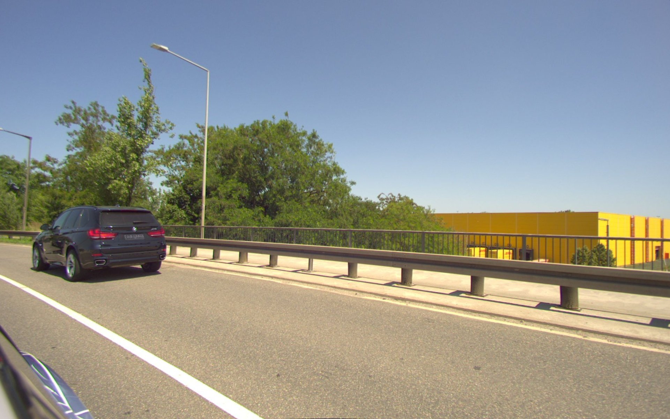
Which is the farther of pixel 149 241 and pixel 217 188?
pixel 217 188

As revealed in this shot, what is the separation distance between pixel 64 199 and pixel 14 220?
1653 centimetres

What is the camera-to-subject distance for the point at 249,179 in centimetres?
2326

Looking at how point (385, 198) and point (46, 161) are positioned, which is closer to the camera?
point (46, 161)

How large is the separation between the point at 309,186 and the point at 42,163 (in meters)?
18.4

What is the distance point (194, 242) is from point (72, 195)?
17912 millimetres

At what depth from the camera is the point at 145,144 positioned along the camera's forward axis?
69.3ft

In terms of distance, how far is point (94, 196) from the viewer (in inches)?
1027

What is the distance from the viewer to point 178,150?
25.9 metres

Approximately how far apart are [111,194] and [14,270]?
11.3m

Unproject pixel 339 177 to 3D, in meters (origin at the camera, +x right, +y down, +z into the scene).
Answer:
(0.64, -2.01, 23.41)

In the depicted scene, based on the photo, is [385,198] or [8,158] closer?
[385,198]

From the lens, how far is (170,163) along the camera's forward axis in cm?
2315

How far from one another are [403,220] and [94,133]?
79.8 feet

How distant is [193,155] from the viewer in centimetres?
2849

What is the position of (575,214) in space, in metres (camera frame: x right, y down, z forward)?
(56.48, 1.46, 79.88)

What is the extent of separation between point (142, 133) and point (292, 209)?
11.9 meters

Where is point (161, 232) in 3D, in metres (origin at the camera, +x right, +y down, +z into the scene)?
(-3.86, 0.54, 7.98)

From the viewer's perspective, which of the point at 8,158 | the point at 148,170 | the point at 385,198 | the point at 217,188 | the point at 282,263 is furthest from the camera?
the point at 8,158

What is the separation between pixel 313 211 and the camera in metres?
21.1

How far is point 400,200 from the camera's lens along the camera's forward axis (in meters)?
38.2

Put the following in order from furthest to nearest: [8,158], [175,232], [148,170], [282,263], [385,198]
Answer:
[8,158]
[385,198]
[148,170]
[282,263]
[175,232]

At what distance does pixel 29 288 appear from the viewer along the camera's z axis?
7.45 meters
